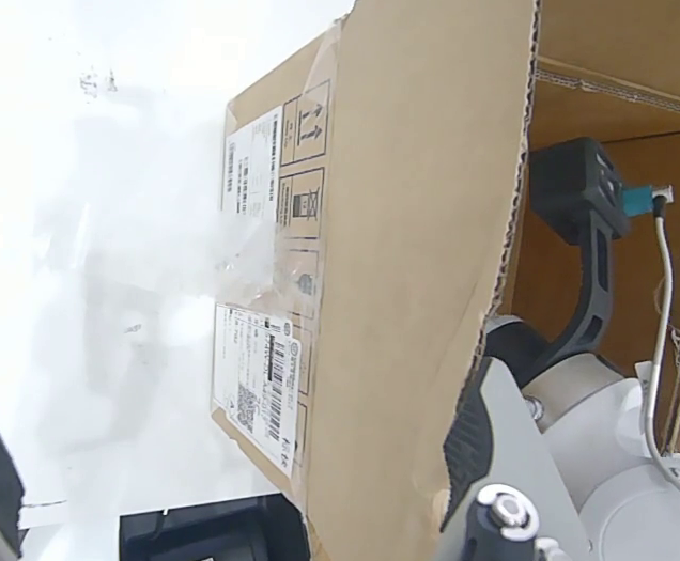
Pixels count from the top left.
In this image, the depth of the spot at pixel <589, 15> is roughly 26.7 centimetres.
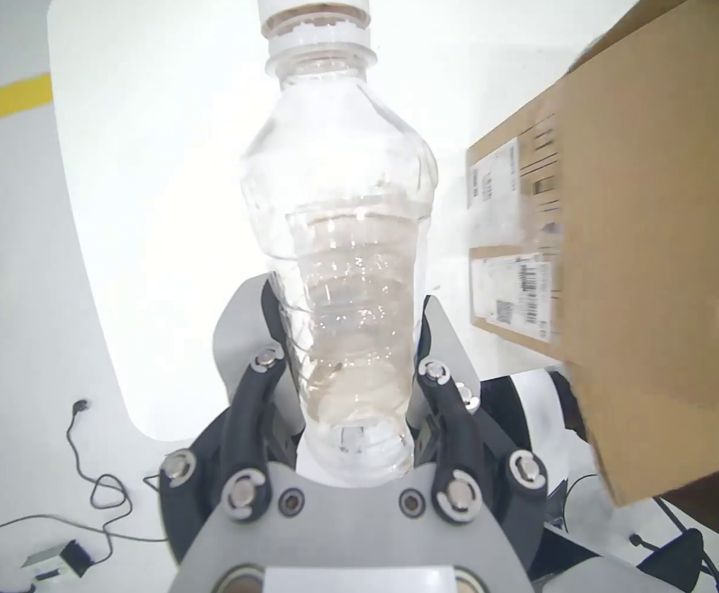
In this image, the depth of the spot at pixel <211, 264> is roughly 34.6 centimetres.
